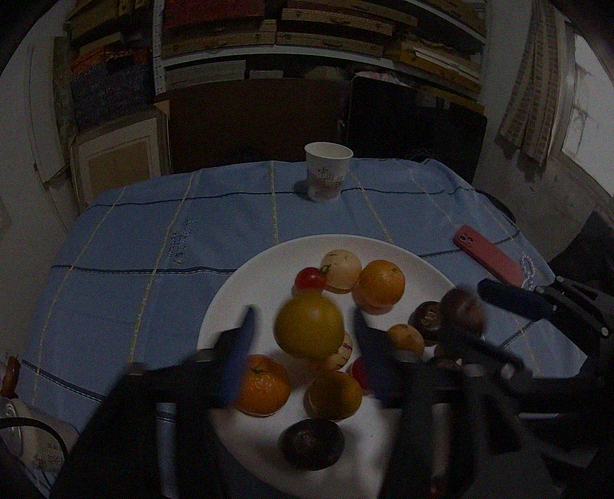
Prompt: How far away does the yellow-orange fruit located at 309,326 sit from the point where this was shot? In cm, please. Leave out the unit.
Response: 9.4

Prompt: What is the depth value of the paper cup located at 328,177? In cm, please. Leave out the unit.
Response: 33.0

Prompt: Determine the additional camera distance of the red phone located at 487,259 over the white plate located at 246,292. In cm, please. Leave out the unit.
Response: 8.3

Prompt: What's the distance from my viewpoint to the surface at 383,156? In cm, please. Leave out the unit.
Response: 111.4

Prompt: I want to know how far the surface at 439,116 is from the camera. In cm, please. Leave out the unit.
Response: 97.9

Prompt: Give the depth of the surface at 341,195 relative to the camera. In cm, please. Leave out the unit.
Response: 38.8

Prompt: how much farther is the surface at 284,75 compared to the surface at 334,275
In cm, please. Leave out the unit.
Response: 68.7

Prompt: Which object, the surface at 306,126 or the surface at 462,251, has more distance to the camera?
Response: surface at 306,126

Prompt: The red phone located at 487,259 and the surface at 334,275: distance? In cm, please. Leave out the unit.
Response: 27.0

